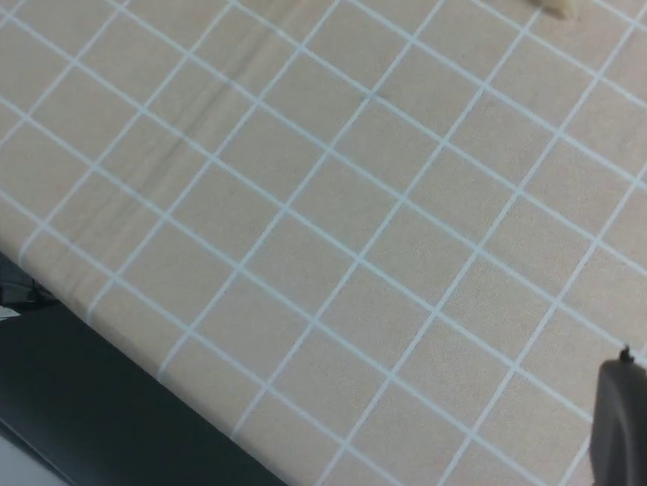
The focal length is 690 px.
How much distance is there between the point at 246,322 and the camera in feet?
1.174

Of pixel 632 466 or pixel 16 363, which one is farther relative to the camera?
pixel 16 363

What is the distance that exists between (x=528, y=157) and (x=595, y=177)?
0.037m

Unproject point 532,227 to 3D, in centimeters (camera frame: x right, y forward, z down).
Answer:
(11.0, 35.6, -0.8)

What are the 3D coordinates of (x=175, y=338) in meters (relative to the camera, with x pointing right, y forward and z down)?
(-0.075, 0.359, 0.049)

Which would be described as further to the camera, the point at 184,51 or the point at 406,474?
the point at 184,51

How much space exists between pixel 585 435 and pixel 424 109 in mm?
189

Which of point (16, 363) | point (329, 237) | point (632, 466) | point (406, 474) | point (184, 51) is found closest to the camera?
point (632, 466)

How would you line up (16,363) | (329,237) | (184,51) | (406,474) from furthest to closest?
(16,363) → (184,51) → (329,237) → (406,474)

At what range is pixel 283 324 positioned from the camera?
35.6 centimetres

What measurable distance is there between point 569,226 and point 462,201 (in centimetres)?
5.8

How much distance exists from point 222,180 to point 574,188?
189 mm

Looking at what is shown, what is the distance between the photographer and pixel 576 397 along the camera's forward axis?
0.334m

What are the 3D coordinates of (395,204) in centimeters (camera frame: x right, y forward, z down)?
(3.8, 36.5, -2.0)

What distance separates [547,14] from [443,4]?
59 millimetres

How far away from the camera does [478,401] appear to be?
0.338 meters

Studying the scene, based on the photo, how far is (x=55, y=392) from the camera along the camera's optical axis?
67.1 cm

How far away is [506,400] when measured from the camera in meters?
0.337

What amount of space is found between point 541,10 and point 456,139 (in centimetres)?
9.2

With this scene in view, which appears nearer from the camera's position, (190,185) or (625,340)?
(625,340)

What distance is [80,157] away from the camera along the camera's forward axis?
1.267 feet

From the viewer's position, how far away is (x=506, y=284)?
13.79 inches

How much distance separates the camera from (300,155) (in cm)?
37.6
